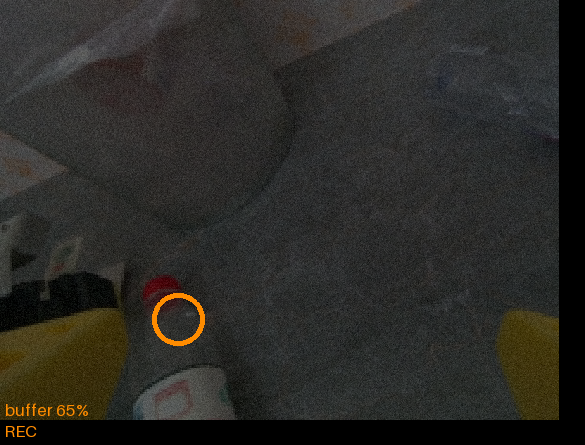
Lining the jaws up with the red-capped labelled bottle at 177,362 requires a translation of 9 cm left and 15 cm down.
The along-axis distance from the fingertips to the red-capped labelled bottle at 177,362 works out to 11 cm.
